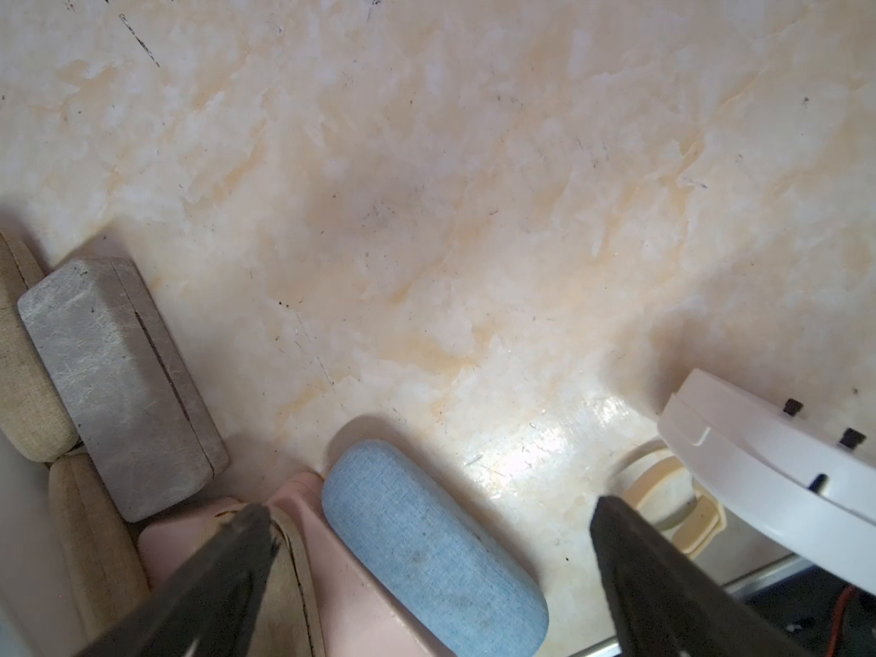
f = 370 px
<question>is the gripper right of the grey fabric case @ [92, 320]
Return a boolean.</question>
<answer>true</answer>
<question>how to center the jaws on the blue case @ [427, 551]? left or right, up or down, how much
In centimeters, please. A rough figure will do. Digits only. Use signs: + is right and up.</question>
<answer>(0, -12)</answer>
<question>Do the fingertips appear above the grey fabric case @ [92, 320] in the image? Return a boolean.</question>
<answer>false</answer>
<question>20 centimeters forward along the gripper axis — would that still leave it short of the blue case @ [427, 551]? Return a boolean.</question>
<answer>false</answer>
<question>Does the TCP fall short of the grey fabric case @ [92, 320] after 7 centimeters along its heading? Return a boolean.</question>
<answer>true</answer>
